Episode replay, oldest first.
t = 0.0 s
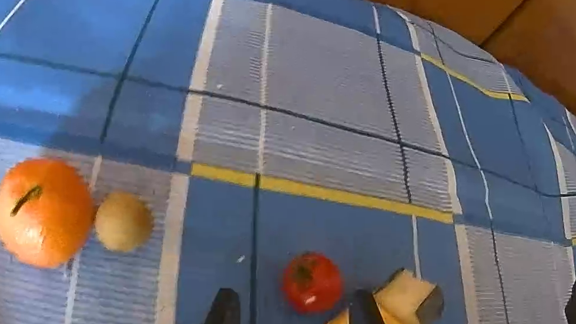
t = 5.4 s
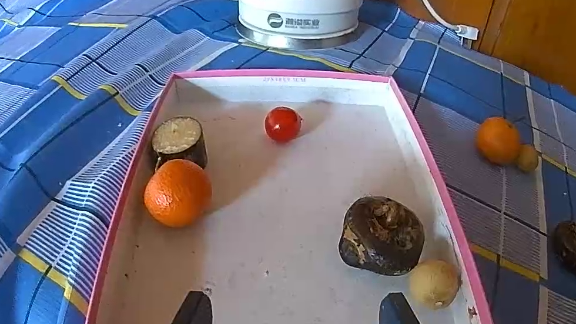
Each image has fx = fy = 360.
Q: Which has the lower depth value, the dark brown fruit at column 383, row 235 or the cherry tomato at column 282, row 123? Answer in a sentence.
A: The closer one is the dark brown fruit.
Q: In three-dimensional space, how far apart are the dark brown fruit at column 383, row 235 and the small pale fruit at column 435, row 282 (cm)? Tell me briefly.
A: Around 3.7cm.
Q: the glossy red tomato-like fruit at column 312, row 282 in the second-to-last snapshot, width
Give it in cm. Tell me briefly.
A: 2.6cm
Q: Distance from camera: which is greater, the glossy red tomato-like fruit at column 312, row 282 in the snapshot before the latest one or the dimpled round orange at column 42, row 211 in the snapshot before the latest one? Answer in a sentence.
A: The glossy red tomato-like fruit lies farther out.
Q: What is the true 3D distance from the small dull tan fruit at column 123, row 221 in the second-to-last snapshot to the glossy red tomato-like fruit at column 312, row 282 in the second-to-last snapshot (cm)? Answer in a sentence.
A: It comes to 8.0cm.
